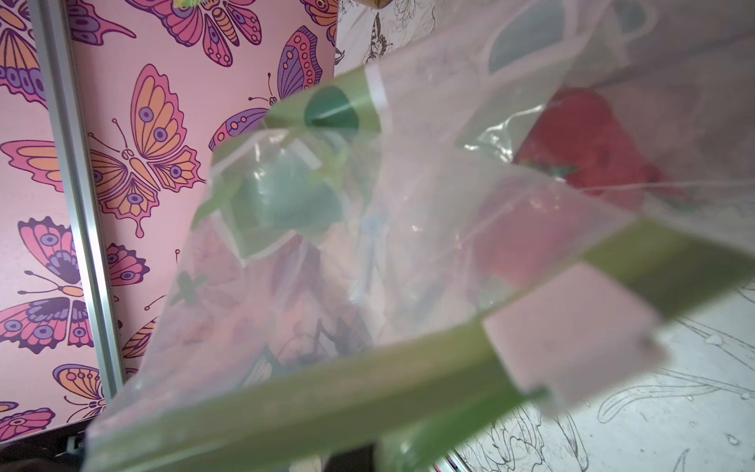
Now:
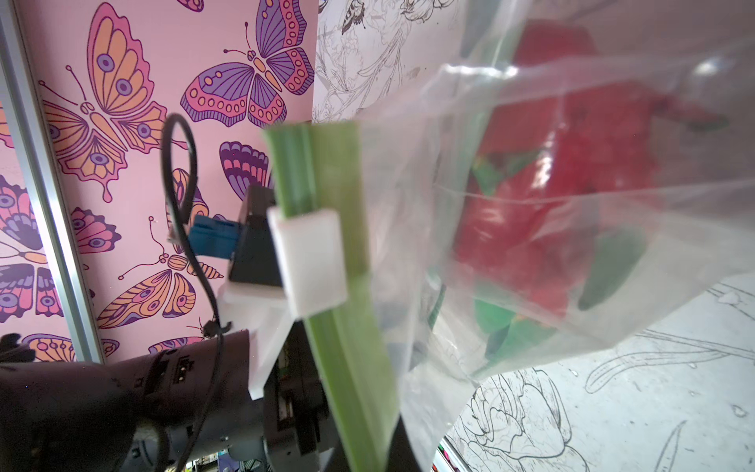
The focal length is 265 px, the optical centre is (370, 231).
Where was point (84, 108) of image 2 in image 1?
[125, 154]
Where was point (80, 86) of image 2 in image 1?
[123, 136]
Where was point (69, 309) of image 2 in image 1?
[99, 339]
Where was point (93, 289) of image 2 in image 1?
[121, 319]
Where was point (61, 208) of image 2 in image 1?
[99, 243]
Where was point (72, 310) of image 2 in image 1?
[101, 339]
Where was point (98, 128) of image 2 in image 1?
[136, 171]
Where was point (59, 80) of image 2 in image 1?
[105, 131]
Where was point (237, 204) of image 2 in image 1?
hidden
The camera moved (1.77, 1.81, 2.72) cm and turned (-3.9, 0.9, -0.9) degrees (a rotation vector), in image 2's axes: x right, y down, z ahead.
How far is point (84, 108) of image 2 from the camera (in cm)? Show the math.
Same point in image 1: (125, 154)
Lens distortion: small, but non-square pixels can throw off triangulation
Depth ≈ 40.5 cm
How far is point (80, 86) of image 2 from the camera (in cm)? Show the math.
Same point in image 1: (123, 136)
Lens distortion: small, but non-square pixels can throw off triangulation
Depth ≈ 39.5 cm
